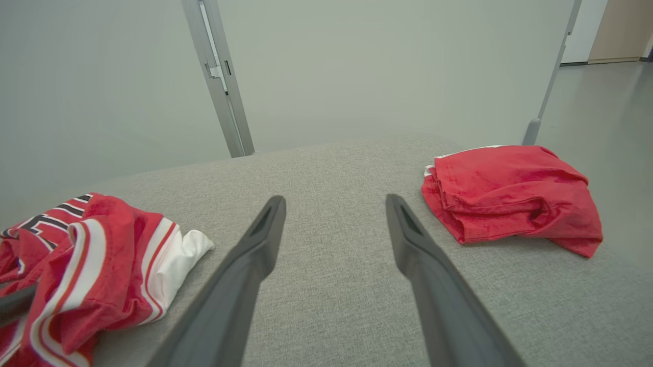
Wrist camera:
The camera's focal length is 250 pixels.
Q: How far is it from the surface at (282, 87) over to the grey metal post at (219, 76) (cm)? Number only.
A: 15.8
Q: quick q: the grey metal post at (219, 76) under 40 cm from the cam?
A: no
Q: camera to the surface at (497, 105) distance pls
Use cm. Number only.
A: 80.8
